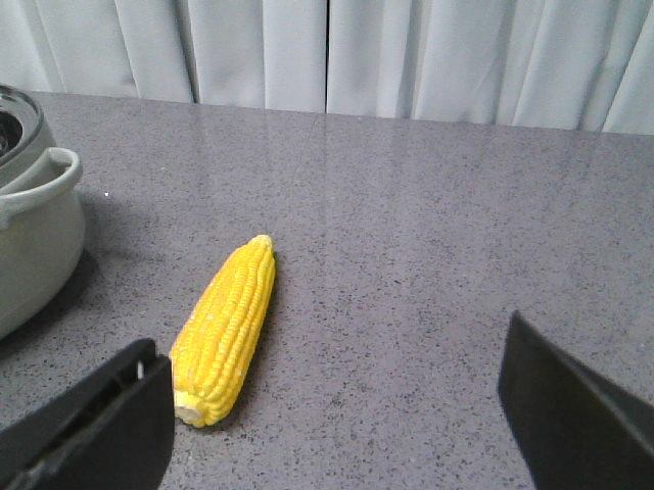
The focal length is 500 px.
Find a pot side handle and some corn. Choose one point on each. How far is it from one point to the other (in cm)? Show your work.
Pot side handle: pixel (18, 203), depth ≈ 31.9 cm
Corn: pixel (215, 346), depth ≈ 32.0 cm
Difference across the image ≈ 15.2 cm
Depth difference = 32.0 - 31.9 = 0.1 cm
Distance = √(difference across the image² + depth difference²) = √(15.2² + 0.1²) = 15.2 cm
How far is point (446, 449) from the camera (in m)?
0.32
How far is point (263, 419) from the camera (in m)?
0.33
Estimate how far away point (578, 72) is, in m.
0.66
